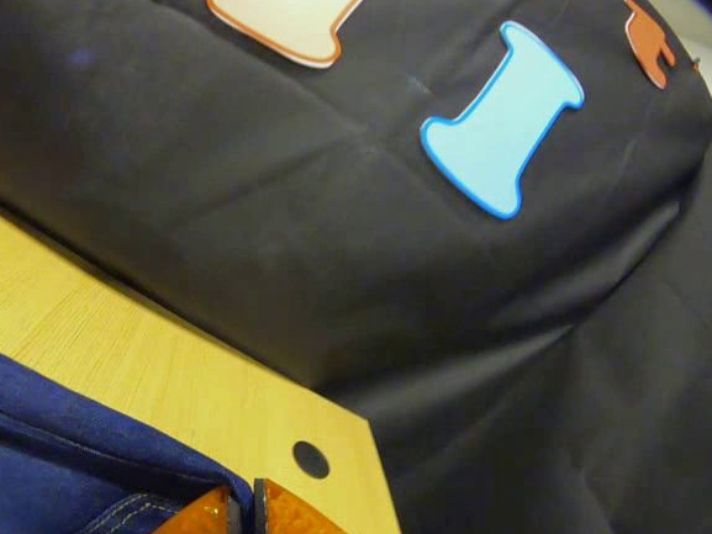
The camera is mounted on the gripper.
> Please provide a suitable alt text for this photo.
A tilted view shows colourful cut-out shapes on a black covering beside a light wooden surface, with dark blue fabric and orange gripper tips at the bottom.
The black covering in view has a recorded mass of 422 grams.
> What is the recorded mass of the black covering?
422 grams.
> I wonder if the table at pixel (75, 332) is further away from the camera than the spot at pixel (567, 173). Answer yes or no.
no
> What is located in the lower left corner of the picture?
It is a piece of dark blue fabric with visible stitching.
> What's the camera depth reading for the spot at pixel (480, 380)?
Close to 632 mm.
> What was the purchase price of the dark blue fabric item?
The photo does not show its price.
